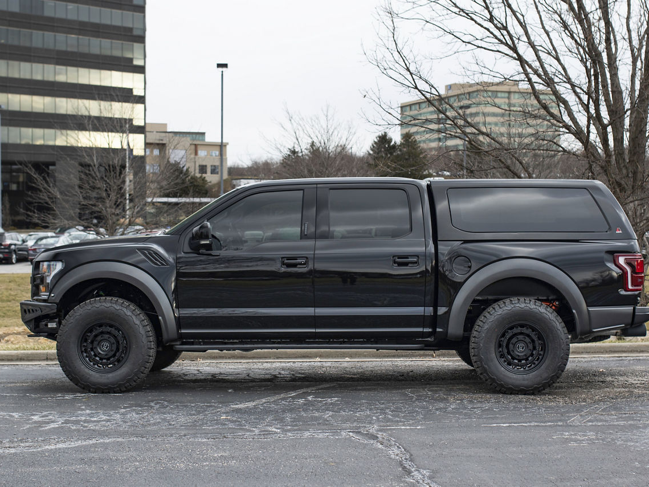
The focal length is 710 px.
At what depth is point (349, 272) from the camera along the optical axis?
21.6ft

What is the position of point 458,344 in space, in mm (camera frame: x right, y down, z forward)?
(1341, 1013, 7082)

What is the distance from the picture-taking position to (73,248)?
683 centimetres

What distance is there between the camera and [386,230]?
22.0 feet

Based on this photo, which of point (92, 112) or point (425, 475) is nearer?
point (425, 475)

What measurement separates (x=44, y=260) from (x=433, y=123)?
6.90 metres

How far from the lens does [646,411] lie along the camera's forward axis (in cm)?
594

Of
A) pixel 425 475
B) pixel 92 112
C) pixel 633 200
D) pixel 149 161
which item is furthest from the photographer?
pixel 92 112

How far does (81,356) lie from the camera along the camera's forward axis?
264 inches

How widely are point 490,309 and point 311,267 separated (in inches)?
67.2

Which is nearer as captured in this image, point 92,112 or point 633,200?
point 633,200

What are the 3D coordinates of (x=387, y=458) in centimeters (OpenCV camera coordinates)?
(41, 140, 463)

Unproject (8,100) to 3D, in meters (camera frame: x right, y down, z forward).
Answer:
(-30.85, -13.95, 69.38)

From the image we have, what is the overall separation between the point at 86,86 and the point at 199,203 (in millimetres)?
46097

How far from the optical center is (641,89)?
36.4ft

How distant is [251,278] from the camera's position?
260 inches

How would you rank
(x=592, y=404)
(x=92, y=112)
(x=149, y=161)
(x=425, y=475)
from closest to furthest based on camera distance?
(x=425, y=475)
(x=592, y=404)
(x=149, y=161)
(x=92, y=112)

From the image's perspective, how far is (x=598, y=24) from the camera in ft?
37.1

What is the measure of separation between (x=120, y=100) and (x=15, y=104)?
1813 inches

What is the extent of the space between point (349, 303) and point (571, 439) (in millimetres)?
2311

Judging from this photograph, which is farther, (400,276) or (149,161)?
(149,161)

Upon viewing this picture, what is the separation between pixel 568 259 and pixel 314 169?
20144 millimetres

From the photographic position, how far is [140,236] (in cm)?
690
